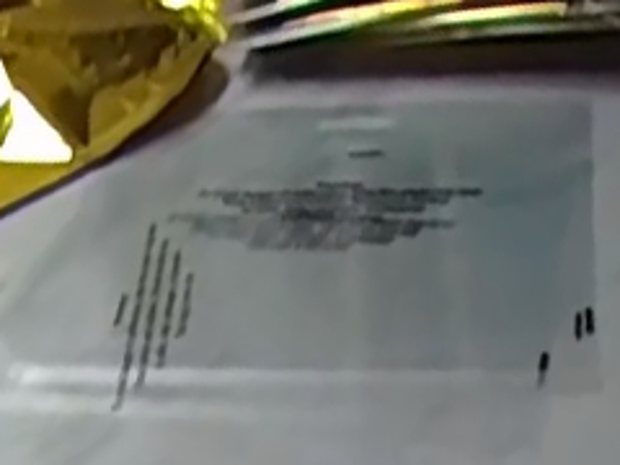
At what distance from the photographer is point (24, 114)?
2.128 ft

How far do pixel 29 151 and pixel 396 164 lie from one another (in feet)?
0.55

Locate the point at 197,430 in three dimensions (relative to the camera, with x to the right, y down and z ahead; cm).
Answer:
(-3.7, 6.4, 46.7)

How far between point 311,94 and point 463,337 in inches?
8.04

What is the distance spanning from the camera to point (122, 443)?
0.47 meters

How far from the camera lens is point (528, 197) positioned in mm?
569

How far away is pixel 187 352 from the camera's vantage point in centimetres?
50.9

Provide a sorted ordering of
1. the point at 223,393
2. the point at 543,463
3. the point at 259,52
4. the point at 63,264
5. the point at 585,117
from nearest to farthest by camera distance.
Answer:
1. the point at 543,463
2. the point at 223,393
3. the point at 63,264
4. the point at 585,117
5. the point at 259,52

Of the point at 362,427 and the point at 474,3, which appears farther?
the point at 474,3

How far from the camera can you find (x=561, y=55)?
64.4 cm

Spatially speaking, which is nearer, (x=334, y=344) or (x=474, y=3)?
(x=334, y=344)

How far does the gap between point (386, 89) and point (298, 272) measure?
14.2 cm

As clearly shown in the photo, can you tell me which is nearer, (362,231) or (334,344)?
(334,344)

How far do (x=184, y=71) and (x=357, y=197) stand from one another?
13.8 centimetres

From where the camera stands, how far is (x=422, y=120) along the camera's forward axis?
0.63 metres

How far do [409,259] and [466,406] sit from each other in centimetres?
9.2

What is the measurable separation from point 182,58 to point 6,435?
0.845 ft

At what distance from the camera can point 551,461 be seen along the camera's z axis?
438 mm

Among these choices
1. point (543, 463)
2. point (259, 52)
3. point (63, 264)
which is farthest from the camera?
point (259, 52)

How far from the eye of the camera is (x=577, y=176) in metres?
0.58

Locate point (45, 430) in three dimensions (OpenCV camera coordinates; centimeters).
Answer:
(-8.8, 6.6, 47.8)

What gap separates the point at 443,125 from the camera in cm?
62.3

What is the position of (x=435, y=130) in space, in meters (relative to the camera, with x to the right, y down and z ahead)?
(0.054, -0.044, 0.619)
